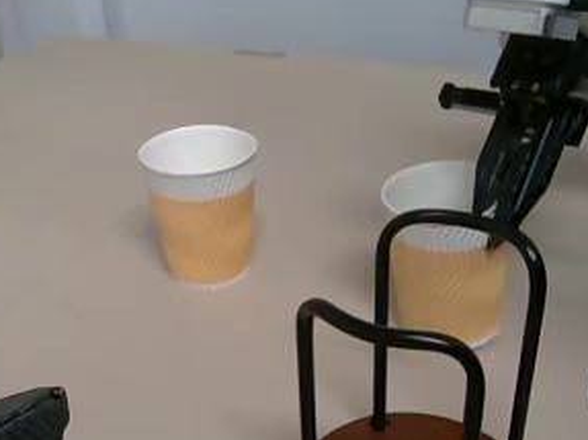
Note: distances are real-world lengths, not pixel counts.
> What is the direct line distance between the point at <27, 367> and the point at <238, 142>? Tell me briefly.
Best guess: 181 mm.
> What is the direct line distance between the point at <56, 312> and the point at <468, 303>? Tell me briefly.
Best guess: 236 mm.
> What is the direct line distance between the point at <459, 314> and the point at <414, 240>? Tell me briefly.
Best guess: 50 mm.
